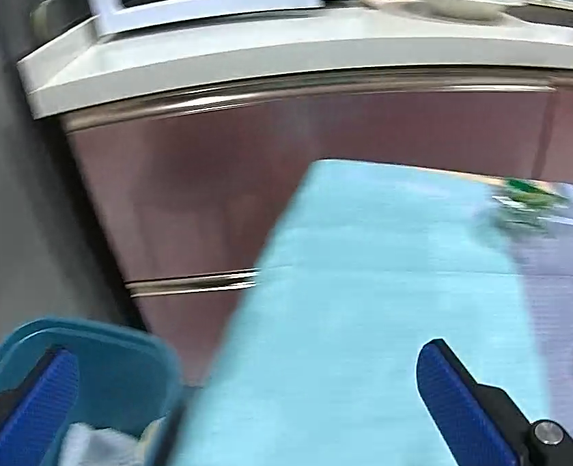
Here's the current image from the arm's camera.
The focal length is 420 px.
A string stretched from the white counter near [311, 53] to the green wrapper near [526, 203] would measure 30.2 cm.
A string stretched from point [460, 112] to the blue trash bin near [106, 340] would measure 52.1 cm.
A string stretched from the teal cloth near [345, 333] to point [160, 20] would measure 58.7 cm.
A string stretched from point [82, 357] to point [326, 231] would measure 25.4 cm.
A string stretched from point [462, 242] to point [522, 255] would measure 5.0 cm.
